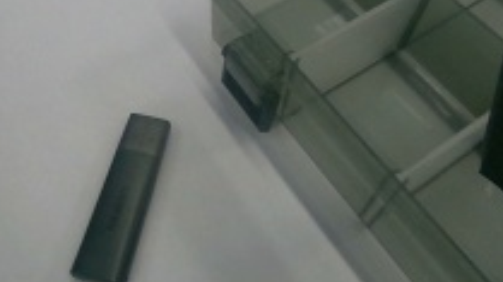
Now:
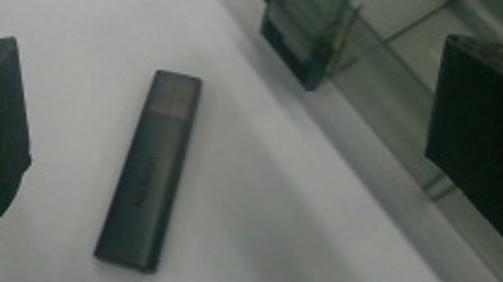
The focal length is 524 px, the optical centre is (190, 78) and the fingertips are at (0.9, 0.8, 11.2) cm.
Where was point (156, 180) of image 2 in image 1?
[127, 207]
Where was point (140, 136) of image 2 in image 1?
[115, 170]
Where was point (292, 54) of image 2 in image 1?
[248, 100]
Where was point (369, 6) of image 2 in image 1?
[305, 59]
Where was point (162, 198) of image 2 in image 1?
[132, 223]
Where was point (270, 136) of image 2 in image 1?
[229, 171]
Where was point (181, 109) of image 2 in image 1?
[151, 147]
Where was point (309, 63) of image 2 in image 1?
[260, 108]
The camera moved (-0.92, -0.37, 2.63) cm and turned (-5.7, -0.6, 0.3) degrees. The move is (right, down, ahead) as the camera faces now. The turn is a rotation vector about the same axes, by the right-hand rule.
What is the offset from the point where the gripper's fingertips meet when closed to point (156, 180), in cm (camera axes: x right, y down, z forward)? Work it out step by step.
Same point in image 1: (127, 207)
Lens distortion: small
Corrected for the turn = (127, 207) rotated by (5.7, 0.6, -0.3) degrees = (134, 153)
Disparity in y = 153 - 180 = -27 px
Pixels from centre = 153 - 78 = 75 px
Depth = (focal length * move down - pixels from centre * move ahead) / disparity = (524 * (-0.37) - 75 * 2.63) / (-27) = (-193.88 - 197.25) / (-27) = -391.13 / (-27) = 14.5 cm
Right of the camera = (x - centre x) * depth / focal length = (156 - 190) * 14.5 / 524 = -0.9 cm
Down from the camera = (y - centre y) * depth / focal length = (180 - 78) * 14.5 / 524 = 2.8 cm
Offset = (right, down, depth) - fingertips = (-0.9, 2.8, 14.5) - (0.9, 0.8, 11.2) = (-1.8, 2.0, 3.3) cm
Between the fingers? no
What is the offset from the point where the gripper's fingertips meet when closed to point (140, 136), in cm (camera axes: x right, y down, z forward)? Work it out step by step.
Same point in image 1: (115, 170)
Lens distortion: small
Corrected for the turn = (115, 170) rotated by (5.7, 0.6, -0.3) degrees = (122, 117)
Disparity in y = 117 - 136 = -19 px
Pixels from centre = 117 - 78 = 39 px
Depth = (focal length * move down - pixels from centre * move ahead) / disparity = (524 * (-0.37) - 39 * 2.63) / (-19) = (-193.88 - 102.57) / (-19) = -296.45 / (-19) = 15.6 cm
Right of the camera = (x - centre x) * depth / focal length = (140 - 190) * 15.6 / 524 = -1.5 cm
Down from the camera = (y - centre y) * depth / focal length = (136 - 78) * 15.6 / 524 = 1.7 cm
Offset = (right, down, depth) - fingertips = (-1.5, 1.7, 15.6) - (0.9, 0.8, 11.2) = (-2.4, 0.9, 4.4) cm
Between the fingers? no
